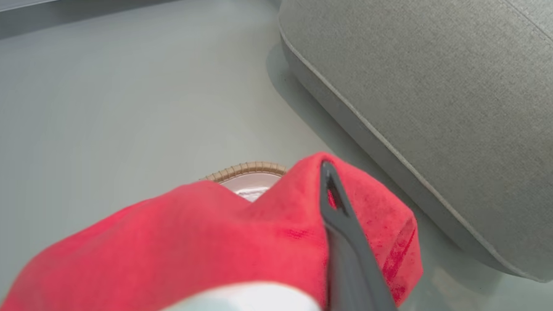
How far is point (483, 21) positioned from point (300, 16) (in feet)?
0.770

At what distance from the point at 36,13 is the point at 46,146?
0.268 meters

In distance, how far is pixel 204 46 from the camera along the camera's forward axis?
0.575 m

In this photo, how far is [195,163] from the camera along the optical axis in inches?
17.85

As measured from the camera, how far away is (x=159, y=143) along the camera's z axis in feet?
1.494

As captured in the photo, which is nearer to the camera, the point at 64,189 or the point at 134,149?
the point at 64,189

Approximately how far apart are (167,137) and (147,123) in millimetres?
39

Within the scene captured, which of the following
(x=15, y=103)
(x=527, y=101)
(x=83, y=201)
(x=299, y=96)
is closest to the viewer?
(x=527, y=101)

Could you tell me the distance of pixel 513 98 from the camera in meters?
0.269

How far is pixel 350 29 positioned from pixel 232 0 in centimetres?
39.5

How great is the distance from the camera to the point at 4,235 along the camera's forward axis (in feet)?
1.167

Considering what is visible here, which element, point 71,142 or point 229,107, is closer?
point 71,142

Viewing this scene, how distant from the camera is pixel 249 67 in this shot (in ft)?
1.886

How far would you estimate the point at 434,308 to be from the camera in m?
0.421

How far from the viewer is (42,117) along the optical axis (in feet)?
1.427

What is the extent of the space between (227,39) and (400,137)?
0.393 m

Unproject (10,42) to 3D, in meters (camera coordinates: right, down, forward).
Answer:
(-0.410, -0.176, 0.483)

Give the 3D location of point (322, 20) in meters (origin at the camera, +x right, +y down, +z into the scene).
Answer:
(0.062, -0.180, 0.392)

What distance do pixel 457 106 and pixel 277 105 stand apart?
12.18 inches

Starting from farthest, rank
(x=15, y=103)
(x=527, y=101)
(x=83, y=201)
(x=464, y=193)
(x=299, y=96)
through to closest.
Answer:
(x=299, y=96), (x=15, y=103), (x=83, y=201), (x=464, y=193), (x=527, y=101)

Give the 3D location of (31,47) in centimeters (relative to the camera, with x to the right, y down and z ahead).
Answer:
(-38.0, -16.8, 48.8)

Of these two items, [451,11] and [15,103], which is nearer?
[451,11]

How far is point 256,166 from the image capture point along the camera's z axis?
0.307 meters
